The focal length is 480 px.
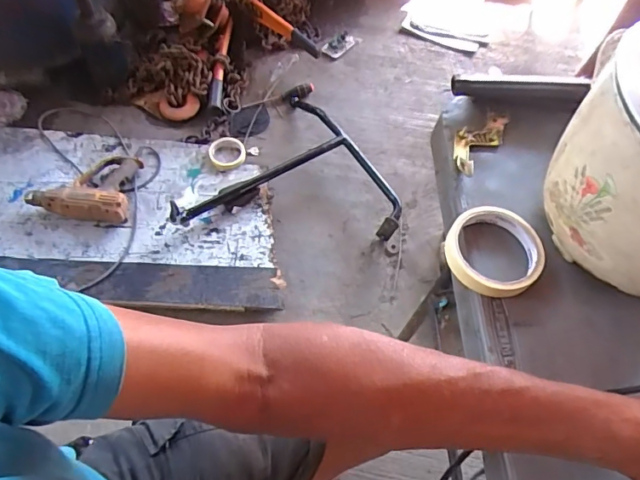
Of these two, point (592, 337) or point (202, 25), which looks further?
point (202, 25)

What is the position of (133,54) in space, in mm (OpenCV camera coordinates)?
(-503, -501, 1302)

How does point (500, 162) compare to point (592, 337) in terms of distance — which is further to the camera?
point (500, 162)

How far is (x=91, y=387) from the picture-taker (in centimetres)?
25.3

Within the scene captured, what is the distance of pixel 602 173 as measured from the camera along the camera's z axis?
14.81 inches

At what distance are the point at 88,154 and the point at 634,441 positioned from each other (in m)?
1.199

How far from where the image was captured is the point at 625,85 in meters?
0.362

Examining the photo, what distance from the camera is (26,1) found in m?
1.157

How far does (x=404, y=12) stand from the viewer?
1.564 m

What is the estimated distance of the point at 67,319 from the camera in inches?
9.92

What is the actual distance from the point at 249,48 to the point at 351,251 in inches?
29.03

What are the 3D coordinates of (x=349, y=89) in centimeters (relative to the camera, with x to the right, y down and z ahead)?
(8.7, -44.6, 143.6)

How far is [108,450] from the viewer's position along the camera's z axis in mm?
499

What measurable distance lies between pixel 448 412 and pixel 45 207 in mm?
1037

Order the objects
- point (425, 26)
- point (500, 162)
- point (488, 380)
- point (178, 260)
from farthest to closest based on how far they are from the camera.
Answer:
point (425, 26), point (178, 260), point (500, 162), point (488, 380)

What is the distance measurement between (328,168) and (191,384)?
3.525 ft

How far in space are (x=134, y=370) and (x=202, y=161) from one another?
1.006 meters

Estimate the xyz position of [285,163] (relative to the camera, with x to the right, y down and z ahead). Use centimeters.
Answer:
(-8.5, -18.7, 118.9)

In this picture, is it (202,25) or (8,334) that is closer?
(8,334)

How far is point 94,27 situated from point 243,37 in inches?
16.75

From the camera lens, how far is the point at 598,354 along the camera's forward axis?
451 mm

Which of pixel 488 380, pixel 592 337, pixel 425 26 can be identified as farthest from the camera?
pixel 425 26

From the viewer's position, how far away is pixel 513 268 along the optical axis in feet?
1.540
